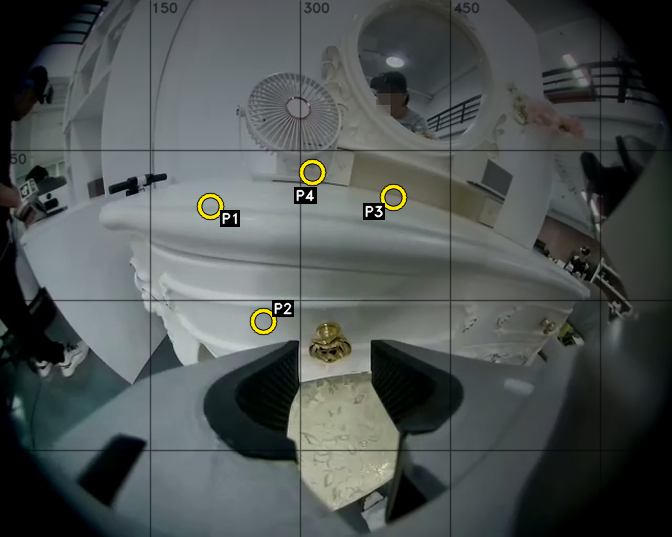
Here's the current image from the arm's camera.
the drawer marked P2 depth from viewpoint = 11.0 cm.
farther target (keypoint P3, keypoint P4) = Keypoint P3.
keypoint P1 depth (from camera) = 7.6 cm.
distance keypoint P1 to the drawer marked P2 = 8.7 cm.
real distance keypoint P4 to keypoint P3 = 19.0 cm.
